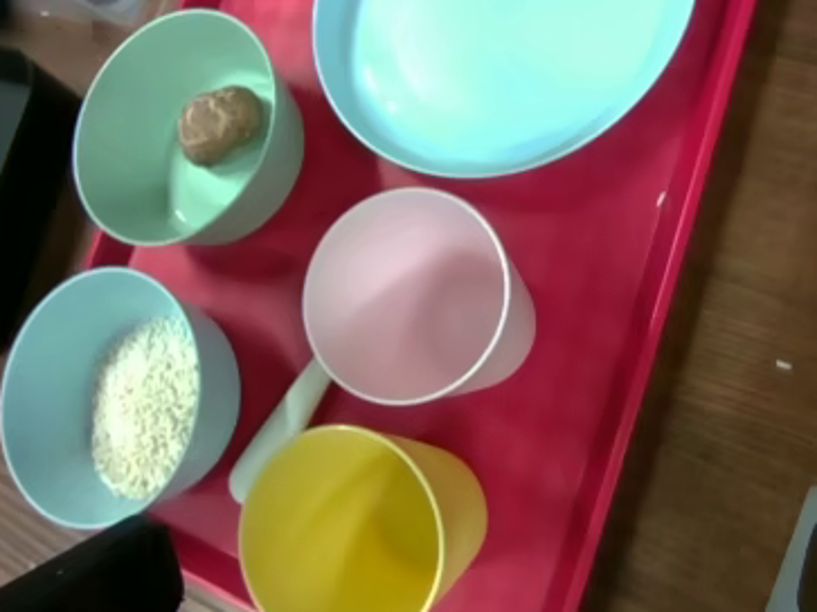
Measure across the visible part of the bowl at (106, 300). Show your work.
True size ≈ 11.8 cm
Opposite edges: (4, 442), (226, 338)
Apparent size = √((226 - 4)² + (442 - 338)²) = 245 px
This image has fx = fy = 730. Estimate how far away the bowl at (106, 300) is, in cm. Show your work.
Depth = focal length · true size / apparent size = 730 · 11.8 / 245 = 35.2 cm
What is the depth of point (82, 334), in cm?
36.8
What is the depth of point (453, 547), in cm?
24.7
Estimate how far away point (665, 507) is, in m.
0.293
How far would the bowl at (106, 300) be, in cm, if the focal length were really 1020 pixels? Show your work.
Depth = focal length · true size / apparent size = 1020 · 11.8 / 245 = 49.1 cm
